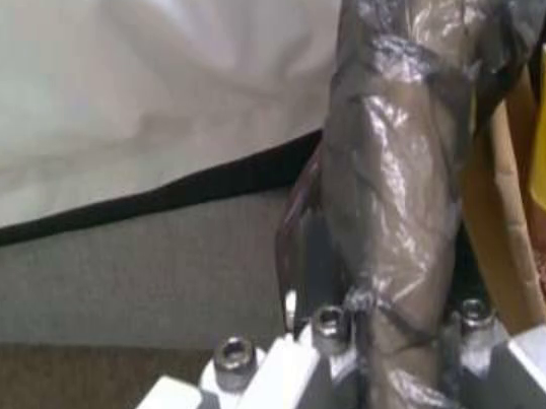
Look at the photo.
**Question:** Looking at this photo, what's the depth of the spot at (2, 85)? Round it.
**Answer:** 16 centimeters

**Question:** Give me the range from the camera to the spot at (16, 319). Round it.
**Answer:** 42 centimeters

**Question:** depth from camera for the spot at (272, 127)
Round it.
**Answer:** 24 centimeters

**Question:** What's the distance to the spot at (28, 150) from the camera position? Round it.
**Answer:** 19 centimeters

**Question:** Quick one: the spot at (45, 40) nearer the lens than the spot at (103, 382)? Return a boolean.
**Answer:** true

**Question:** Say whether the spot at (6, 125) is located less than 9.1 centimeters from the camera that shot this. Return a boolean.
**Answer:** false

